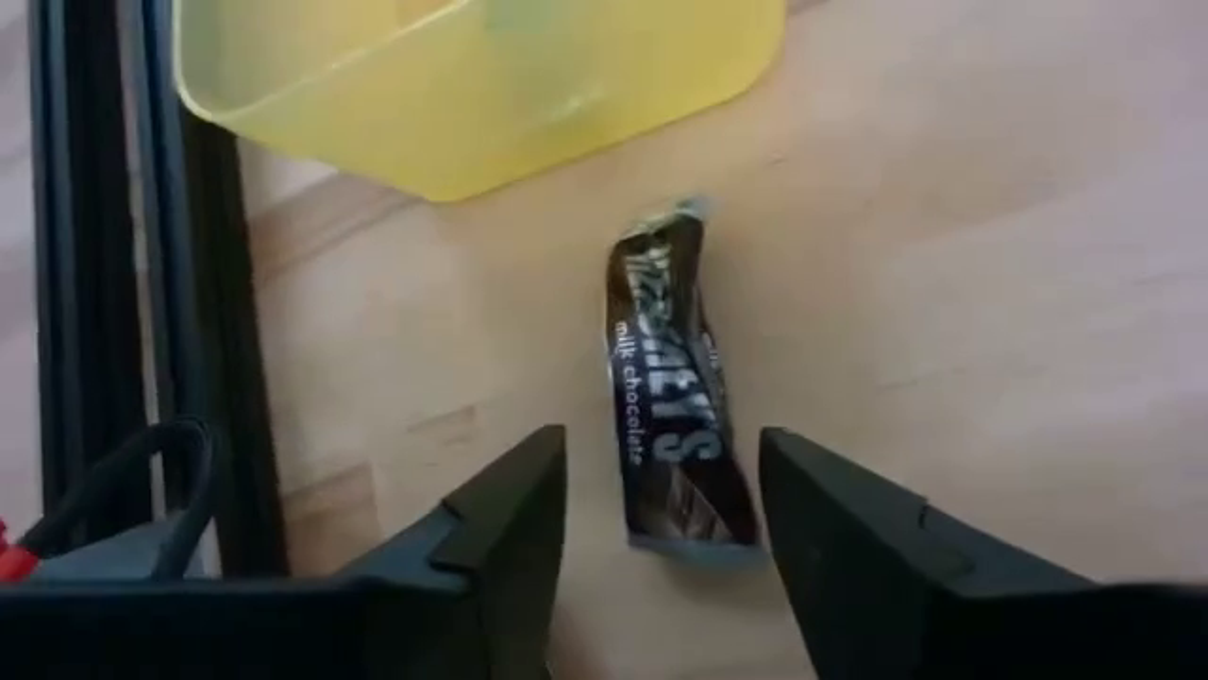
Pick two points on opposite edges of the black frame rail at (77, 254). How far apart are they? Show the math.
Actual size ~ 3.2 cm
Edge pixels: (36, 256), (132, 252)
Size in the image = sqrt((132 - 36)**2 + (256 - 252)**2) = 96 px
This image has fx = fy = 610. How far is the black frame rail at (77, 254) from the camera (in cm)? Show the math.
Depth = focal length * actual size / size in the image = 610 * 3.2 / 96 = 20.3 cm
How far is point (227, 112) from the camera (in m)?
0.122
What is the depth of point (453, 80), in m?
0.118
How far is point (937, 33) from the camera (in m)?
0.135
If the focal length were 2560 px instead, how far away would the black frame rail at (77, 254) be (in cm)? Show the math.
Depth = focal length * actual size / size in the image = 2560 * 3.2 / 96 = 85.3 cm
